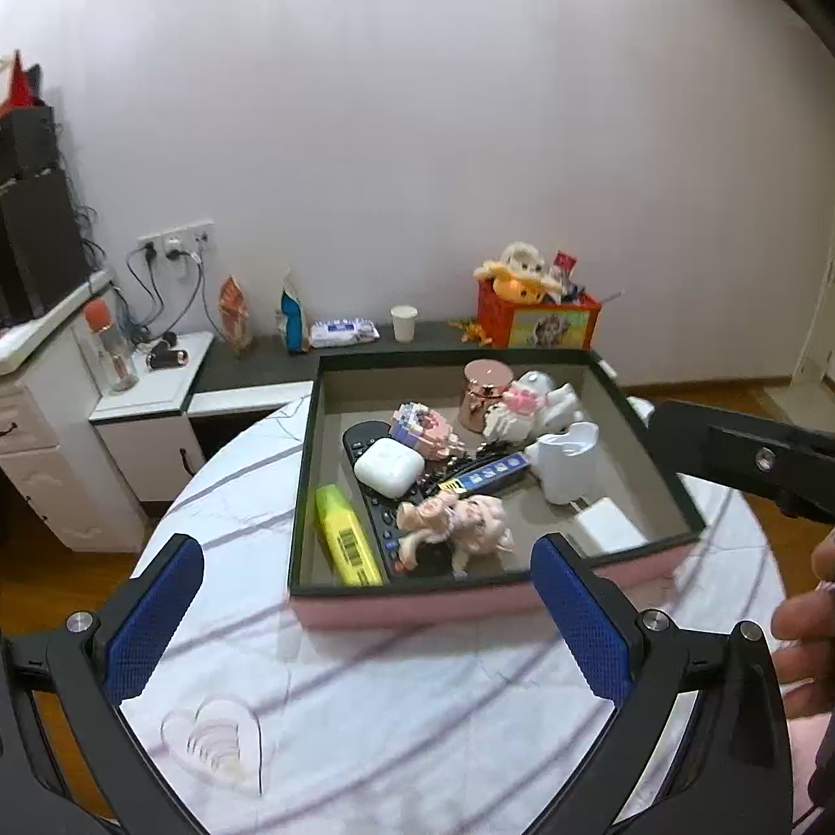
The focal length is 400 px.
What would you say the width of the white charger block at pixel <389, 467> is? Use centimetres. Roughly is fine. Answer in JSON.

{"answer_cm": 4}

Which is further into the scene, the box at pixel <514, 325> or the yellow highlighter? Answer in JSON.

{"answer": "box"}

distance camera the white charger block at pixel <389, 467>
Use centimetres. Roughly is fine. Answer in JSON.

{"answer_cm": 28}

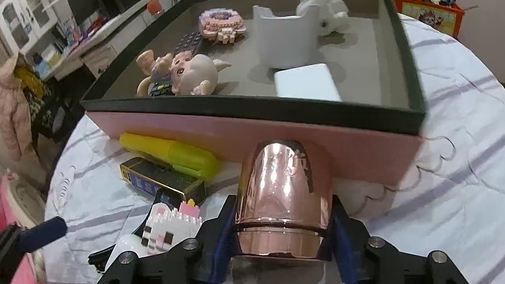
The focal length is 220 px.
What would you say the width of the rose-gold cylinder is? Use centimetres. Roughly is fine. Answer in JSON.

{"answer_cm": 4}

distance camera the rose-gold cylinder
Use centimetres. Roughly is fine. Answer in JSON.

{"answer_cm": 9}

